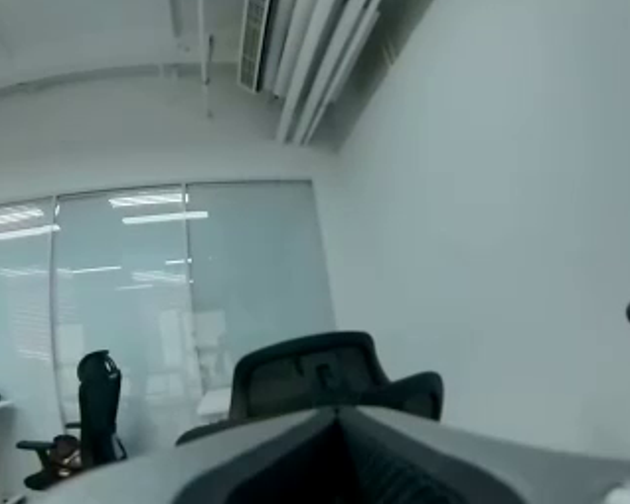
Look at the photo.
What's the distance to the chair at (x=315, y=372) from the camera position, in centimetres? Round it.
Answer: It's roughly 48 centimetres from the lens.
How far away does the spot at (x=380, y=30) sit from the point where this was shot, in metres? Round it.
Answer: Roughly 1.78 metres.
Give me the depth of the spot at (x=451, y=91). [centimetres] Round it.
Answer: Somewhere near 129 centimetres.
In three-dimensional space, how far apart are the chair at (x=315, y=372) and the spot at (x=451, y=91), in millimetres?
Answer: 1436 millimetres
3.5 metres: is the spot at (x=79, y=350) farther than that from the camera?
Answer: No.
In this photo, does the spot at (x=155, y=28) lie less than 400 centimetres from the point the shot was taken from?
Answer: Yes.
